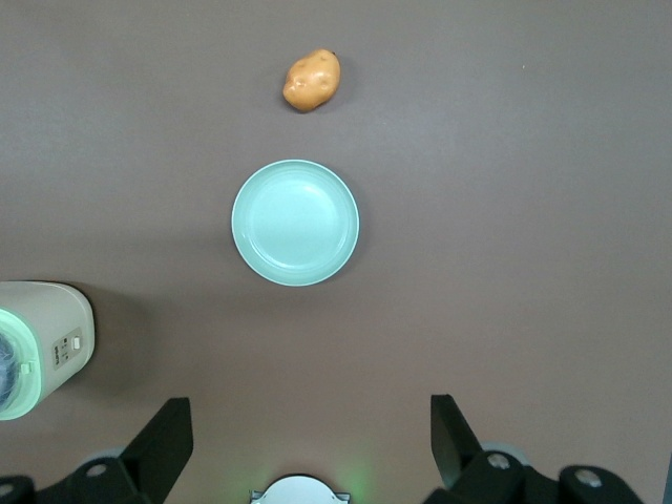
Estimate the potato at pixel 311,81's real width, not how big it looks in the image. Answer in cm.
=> 9.1 centimeters.
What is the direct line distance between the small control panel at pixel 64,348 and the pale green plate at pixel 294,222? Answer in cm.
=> 38.7 centimeters.
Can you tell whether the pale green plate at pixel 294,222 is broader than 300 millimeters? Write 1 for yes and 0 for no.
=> 0
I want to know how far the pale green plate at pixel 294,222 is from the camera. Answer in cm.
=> 65.0 centimeters.
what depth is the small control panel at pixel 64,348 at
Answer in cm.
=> 58.9 centimeters.
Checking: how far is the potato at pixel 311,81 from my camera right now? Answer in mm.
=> 566 millimeters.
